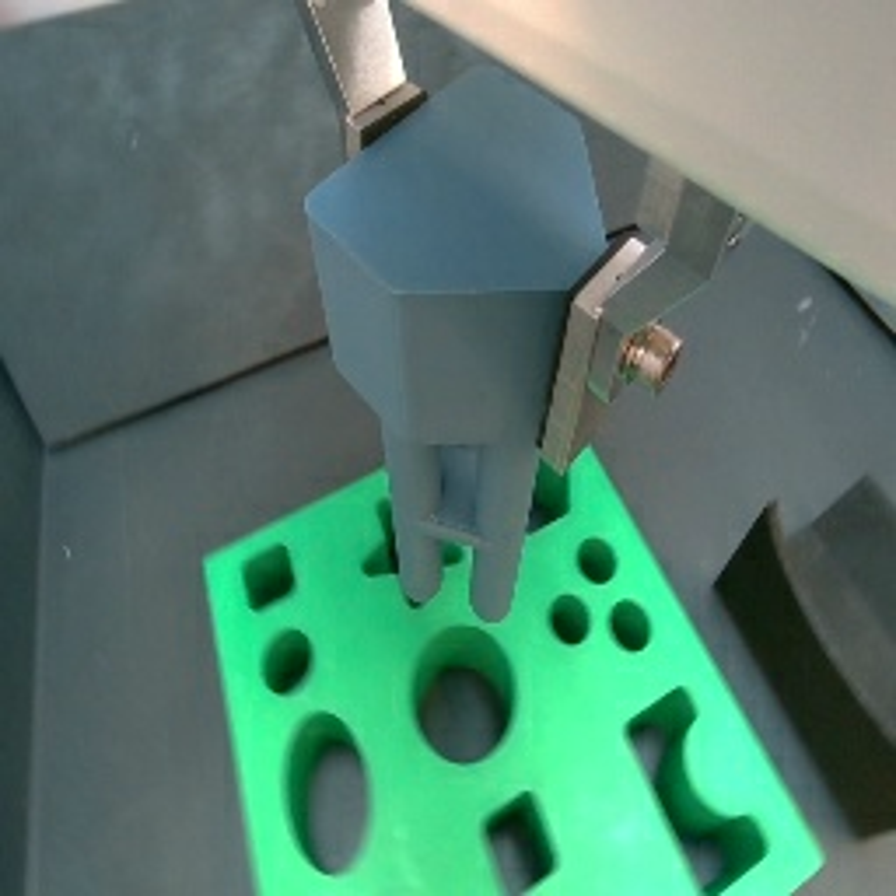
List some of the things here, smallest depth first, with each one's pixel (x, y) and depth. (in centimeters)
green shape sorting board: [586, 740], 26.2 cm
dark gray curved block: [817, 607], 33.4 cm

